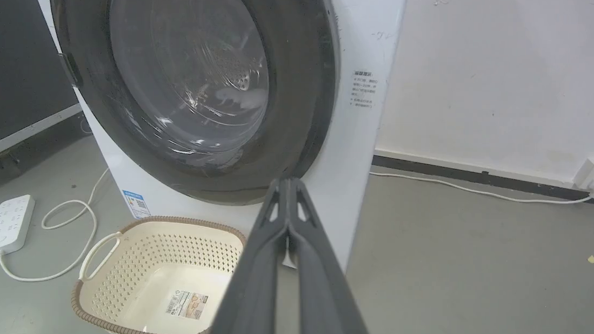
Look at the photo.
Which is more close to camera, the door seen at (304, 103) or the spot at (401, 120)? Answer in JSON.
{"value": "door seen at (304, 103)"}
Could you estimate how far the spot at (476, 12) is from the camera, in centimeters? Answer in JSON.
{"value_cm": 70.3}
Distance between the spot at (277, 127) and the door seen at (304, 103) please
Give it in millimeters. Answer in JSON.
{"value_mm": 60}
